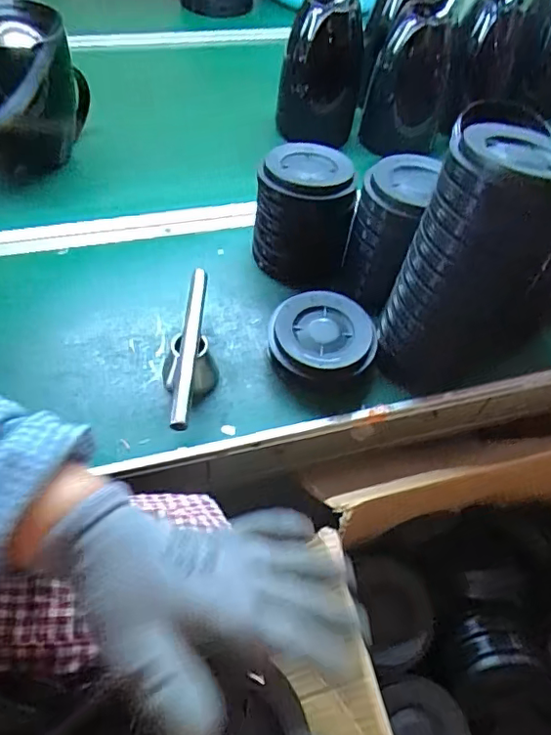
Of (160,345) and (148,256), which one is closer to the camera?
(160,345)

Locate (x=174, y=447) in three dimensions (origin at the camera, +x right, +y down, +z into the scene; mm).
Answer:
(-104, 82, 563)

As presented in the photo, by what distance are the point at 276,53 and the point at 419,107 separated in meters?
0.401

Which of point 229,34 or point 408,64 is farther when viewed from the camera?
point 229,34

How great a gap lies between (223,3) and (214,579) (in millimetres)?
1277

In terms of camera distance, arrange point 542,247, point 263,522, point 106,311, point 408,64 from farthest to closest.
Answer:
point 408,64 > point 106,311 > point 542,247 > point 263,522

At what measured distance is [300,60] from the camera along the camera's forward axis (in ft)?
2.681

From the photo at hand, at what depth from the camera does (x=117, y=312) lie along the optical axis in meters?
0.670

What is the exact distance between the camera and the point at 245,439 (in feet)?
1.881

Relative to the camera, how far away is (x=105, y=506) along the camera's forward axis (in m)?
0.289

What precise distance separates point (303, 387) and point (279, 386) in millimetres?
29

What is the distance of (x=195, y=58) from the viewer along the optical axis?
3.586 ft

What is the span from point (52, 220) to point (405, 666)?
707 millimetres

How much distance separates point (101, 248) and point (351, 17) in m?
0.532

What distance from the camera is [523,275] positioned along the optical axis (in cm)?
53.2

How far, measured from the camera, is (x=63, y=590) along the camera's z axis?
14.29 inches

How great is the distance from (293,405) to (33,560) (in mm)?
366

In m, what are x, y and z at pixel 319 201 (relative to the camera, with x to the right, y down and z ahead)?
(0.053, -0.198, 0.653)

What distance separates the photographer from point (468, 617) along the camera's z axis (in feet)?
2.014

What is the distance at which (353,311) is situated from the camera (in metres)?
0.633

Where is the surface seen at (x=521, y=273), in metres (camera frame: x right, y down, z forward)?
(0.239, -0.092, 0.531)

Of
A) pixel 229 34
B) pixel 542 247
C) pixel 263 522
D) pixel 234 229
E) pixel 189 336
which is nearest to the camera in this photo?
pixel 263 522

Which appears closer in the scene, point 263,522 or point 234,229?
point 263,522
